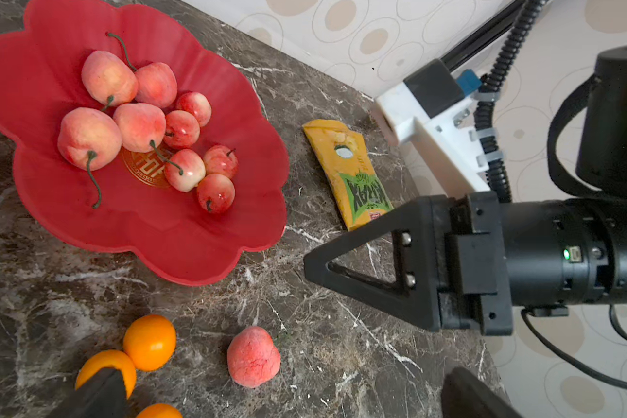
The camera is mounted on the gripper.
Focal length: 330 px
**Question:** The red flower-shaped fruit bowl at [48, 60] within 670 millimeters of the fingers' ends?
**Answer:** Yes.

**Question:** find the forward offset of the yellow-green snack bag at [356, 181] from the fingertips along the tool axis
(Unit: millimeters) No need to be exact.
**Answer:** 405

**Question:** Does the yellow-green snack bag at [356, 181] lie on the left-hand or right-hand side of the gripper?
**Answer:** right

